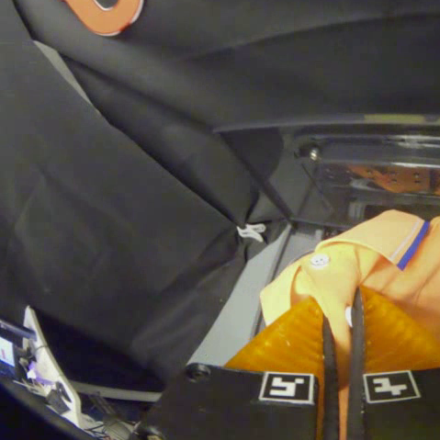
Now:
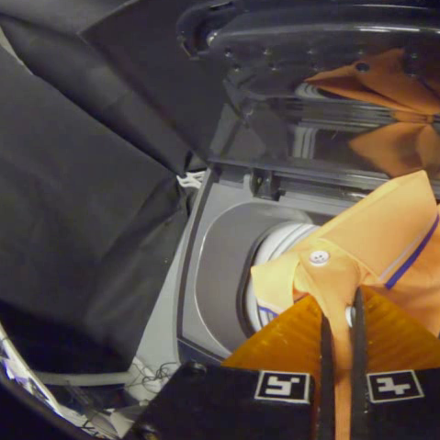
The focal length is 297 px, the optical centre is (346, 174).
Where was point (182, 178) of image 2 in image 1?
[242, 229]
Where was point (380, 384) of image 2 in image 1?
on the gripper
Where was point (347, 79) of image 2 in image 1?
[384, 177]
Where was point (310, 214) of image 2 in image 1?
hidden
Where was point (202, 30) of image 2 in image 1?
[306, 147]
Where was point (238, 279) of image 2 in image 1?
hidden
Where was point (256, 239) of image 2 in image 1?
hidden
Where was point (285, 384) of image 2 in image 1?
on the gripper
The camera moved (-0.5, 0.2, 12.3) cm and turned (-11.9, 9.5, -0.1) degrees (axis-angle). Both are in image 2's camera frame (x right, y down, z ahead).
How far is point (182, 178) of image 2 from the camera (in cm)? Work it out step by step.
Match in image 1: (242, 229)
Lens distortion: too large to triangulate
Depth ≈ 107.7 cm
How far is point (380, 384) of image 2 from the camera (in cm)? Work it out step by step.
Match in image 1: it moves with the camera, so can't triangulate
Depth ≈ 5.9 cm
